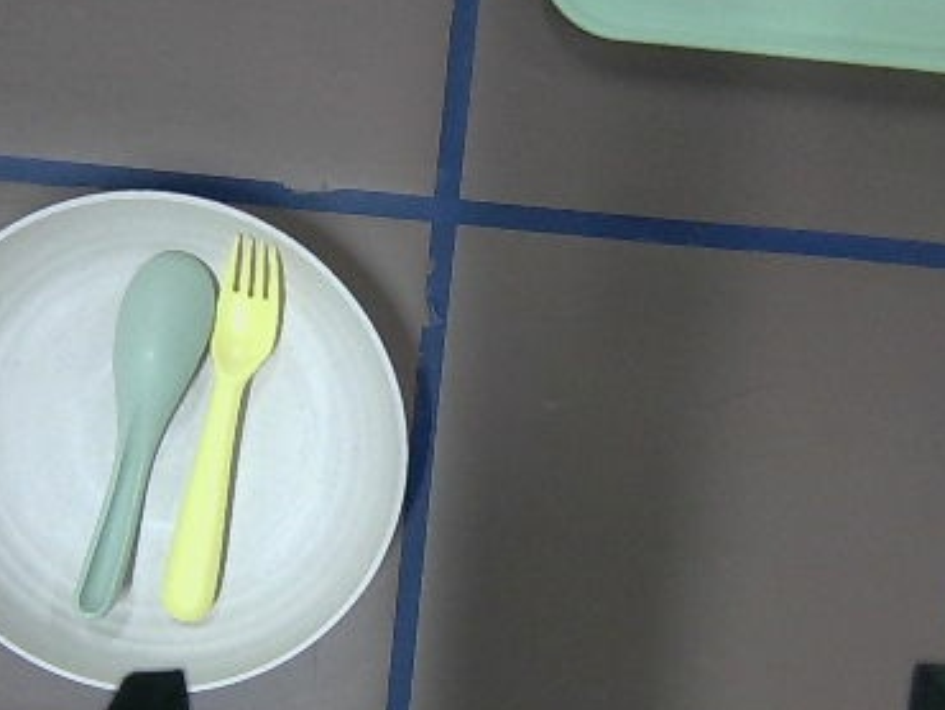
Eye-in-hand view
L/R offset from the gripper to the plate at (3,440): Left by 20.5 cm.
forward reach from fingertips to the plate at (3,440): 32.1 cm.
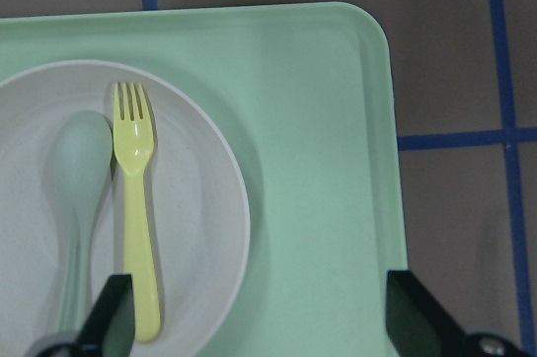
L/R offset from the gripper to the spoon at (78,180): Left by 10.1 cm.
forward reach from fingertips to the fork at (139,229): 12.6 cm.
